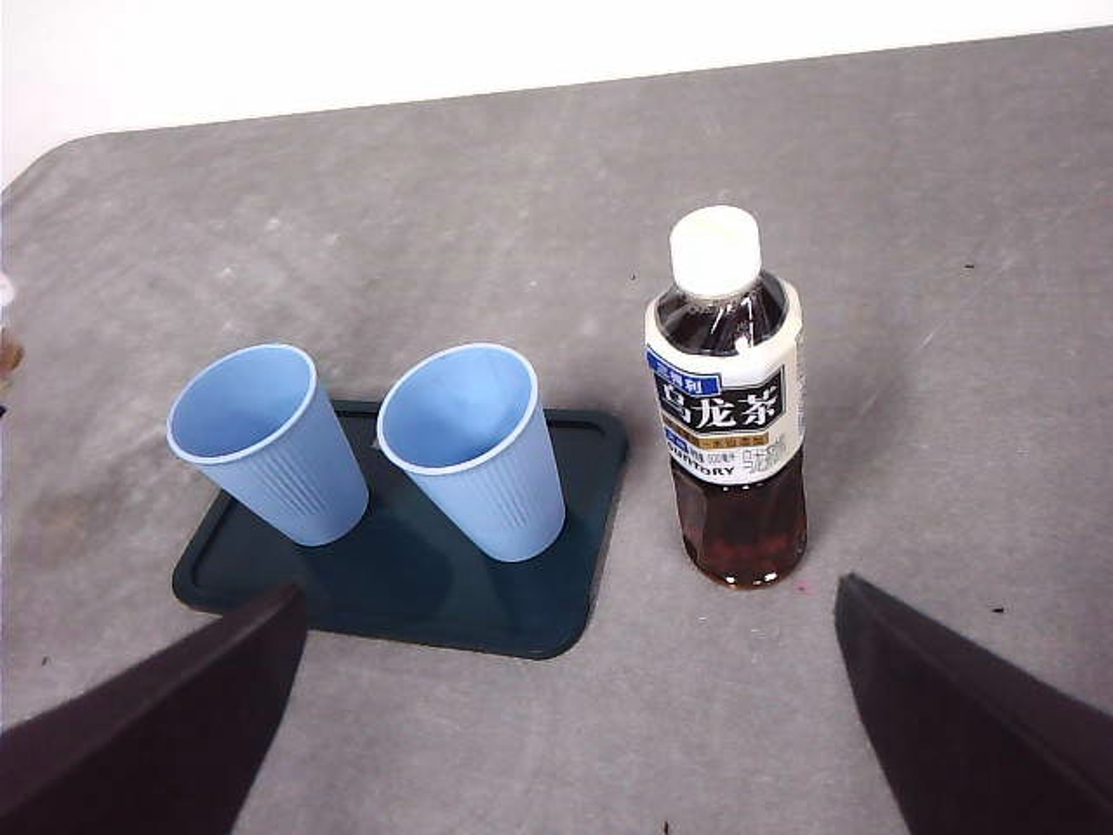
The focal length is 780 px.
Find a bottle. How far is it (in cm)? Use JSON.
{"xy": [724, 329], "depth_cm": 27.6}
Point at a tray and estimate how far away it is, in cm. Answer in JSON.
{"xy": [404, 578], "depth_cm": 44.7}
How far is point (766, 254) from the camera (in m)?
0.553
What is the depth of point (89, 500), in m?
0.551
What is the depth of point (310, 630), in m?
0.443
